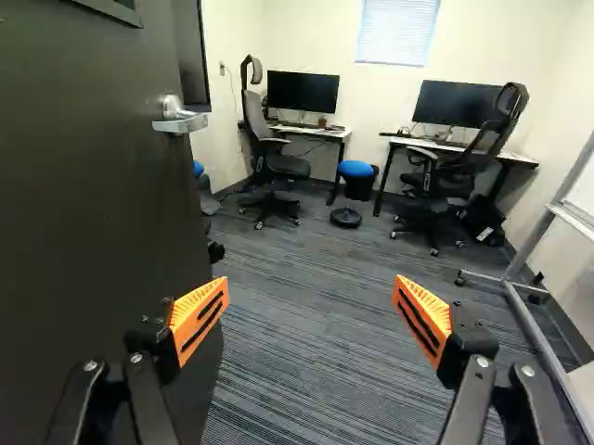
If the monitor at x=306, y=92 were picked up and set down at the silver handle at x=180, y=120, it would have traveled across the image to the left.
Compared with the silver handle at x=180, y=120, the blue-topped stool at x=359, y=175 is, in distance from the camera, farther.
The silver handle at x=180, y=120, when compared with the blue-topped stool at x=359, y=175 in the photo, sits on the left.
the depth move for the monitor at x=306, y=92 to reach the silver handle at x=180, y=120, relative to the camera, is closer
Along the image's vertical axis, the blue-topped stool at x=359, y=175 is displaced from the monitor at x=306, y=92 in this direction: down.
